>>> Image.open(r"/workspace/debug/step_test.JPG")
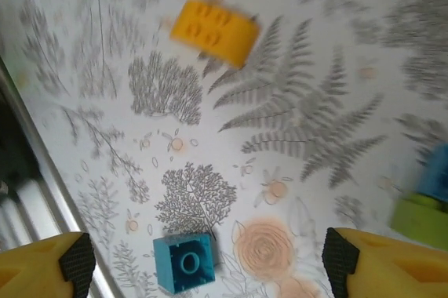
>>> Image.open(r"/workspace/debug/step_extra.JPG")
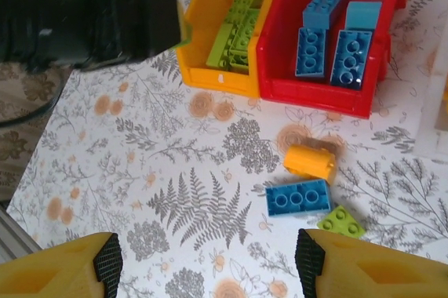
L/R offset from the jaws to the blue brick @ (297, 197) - right: 9.7 cm
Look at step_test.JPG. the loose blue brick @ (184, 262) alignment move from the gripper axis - left: 1.4 cm, down: 9.8 cm
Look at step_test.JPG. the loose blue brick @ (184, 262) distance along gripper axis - 8.0 cm
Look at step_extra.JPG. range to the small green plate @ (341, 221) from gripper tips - 24.3 cm
